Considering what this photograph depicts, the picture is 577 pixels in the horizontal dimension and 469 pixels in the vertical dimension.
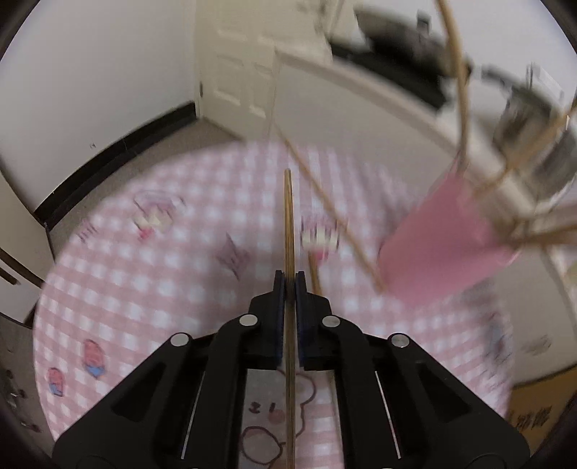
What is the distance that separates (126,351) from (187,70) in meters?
1.613

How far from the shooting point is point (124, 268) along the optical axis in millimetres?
147

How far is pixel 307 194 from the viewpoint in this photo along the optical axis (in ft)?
0.740

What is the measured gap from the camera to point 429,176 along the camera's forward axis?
0.335 meters

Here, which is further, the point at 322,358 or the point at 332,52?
the point at 332,52

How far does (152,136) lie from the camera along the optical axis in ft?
4.056

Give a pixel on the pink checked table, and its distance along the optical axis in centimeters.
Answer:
[173, 245], 16.9 centimeters

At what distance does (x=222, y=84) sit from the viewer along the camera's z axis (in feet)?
3.672

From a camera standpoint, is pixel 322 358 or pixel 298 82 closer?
pixel 322 358

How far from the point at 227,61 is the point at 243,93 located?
228 mm

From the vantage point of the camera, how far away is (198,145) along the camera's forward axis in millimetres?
1257

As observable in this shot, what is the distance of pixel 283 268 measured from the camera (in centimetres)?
17.8

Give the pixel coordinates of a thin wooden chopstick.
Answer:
(287, 216)

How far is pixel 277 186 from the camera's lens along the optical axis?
0.225 m

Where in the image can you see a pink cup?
(444, 245)

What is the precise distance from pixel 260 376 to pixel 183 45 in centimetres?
160.7

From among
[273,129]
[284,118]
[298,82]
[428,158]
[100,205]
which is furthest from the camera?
[273,129]

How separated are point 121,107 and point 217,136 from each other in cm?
69.0

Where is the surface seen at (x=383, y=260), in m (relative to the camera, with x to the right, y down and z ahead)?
(0.084, 0.034, 0.188)

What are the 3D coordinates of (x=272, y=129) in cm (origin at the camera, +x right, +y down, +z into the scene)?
(-4.2, -21.4, 48.3)
